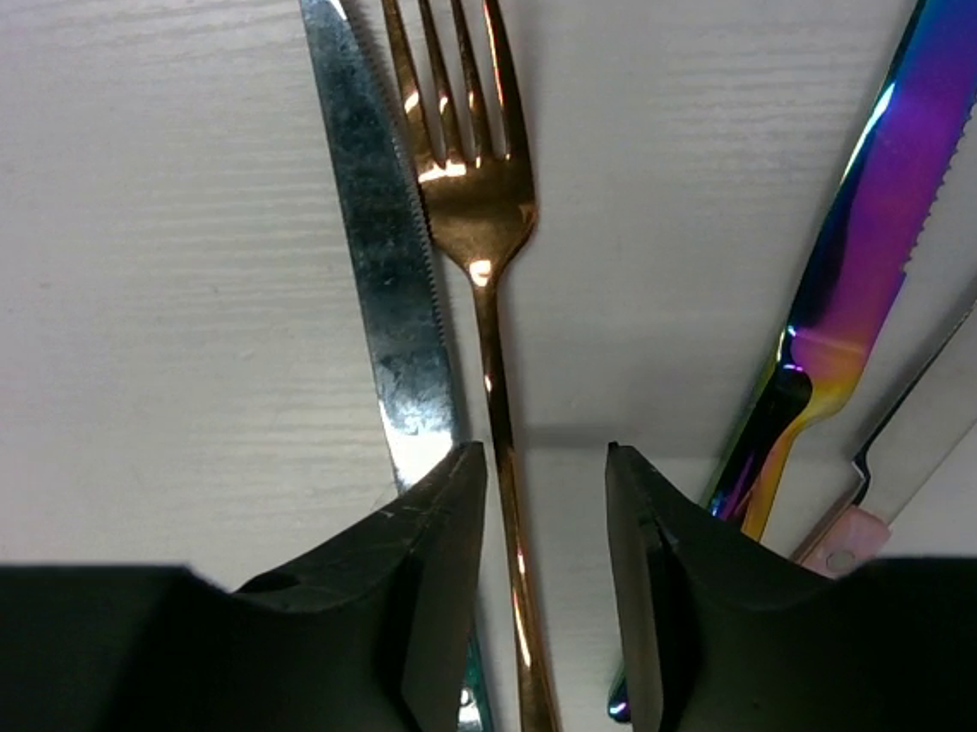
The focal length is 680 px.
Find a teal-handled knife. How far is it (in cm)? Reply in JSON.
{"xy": [379, 196], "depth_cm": 13.6}
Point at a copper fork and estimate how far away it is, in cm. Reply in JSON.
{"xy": [477, 187], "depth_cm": 13.3}
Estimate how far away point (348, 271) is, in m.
0.144
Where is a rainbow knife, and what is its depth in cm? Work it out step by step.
Pixel: (897, 168)
Edge pixels: (822, 219), (909, 256)
Apparent size = sqrt((909 - 822)^2 + (256 - 219)^2) = 95 px
Real size ≈ 1.9 cm
Depth = focal length * real size / apparent size = 680 * 1.9 / 95 = 13.6 cm
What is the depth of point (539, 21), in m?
0.123
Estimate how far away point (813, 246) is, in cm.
13.4
